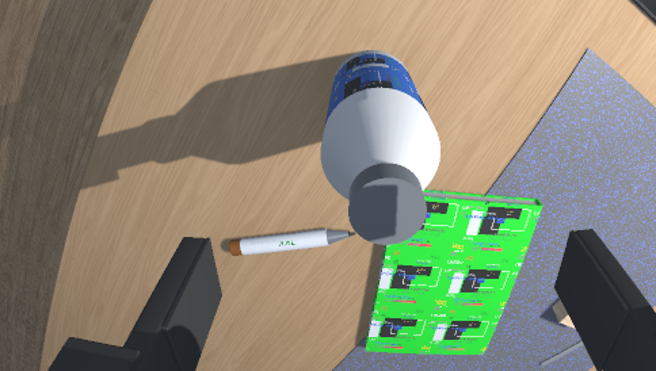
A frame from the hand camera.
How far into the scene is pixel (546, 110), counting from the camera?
322 millimeters

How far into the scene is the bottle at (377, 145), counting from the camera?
184 millimeters

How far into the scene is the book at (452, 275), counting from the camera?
384 millimeters

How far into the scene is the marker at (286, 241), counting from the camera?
377 millimeters

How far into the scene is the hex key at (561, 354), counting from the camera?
449 millimeters

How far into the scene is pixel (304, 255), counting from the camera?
399 millimeters

